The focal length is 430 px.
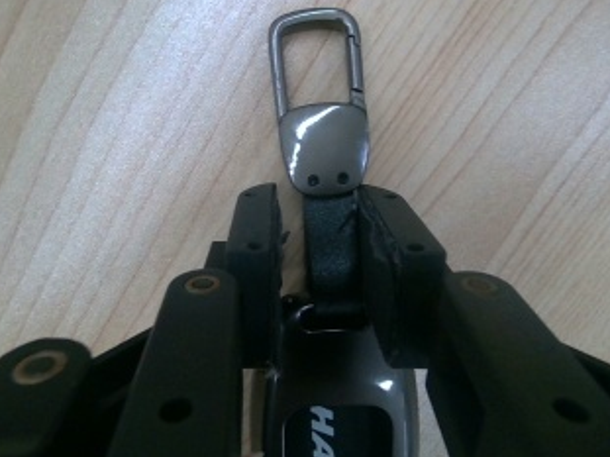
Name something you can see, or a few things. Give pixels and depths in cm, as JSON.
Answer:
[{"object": "dark grey metal key fob", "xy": [320, 140], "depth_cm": 9.0}, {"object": "rectangular snap hook", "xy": [316, 59], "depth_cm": 10.4}]

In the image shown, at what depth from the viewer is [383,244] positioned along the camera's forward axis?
81 mm

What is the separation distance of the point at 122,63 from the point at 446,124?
8.1cm

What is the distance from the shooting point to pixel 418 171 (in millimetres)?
110

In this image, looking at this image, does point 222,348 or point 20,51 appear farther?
point 20,51

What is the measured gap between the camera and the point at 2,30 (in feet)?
0.32

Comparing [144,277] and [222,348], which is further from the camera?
[144,277]

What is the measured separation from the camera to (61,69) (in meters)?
0.10

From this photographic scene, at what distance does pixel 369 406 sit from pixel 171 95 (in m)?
0.09

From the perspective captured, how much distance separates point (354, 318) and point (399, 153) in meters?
0.04

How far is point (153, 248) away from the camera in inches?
4.32

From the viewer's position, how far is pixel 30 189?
0.10m

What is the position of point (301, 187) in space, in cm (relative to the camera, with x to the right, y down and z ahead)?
(-0.1, -0.9, 9.2)

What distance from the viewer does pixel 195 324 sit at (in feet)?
0.21

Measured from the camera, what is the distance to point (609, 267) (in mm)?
117

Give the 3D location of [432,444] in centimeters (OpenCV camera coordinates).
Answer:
(3.4, 5.7, 11.4)

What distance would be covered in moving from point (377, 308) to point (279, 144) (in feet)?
0.15

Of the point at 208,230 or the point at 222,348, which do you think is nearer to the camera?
the point at 222,348
